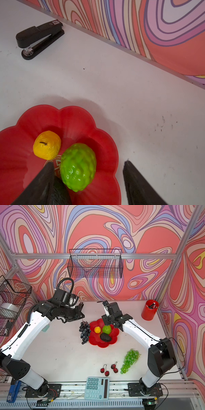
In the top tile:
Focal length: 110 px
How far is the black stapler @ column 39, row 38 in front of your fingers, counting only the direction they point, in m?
about 0.306 metres

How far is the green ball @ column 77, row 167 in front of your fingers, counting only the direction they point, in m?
about 0.065 metres

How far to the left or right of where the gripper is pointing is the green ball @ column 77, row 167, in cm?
left: 1.7 centimetres

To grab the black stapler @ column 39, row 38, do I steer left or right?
left

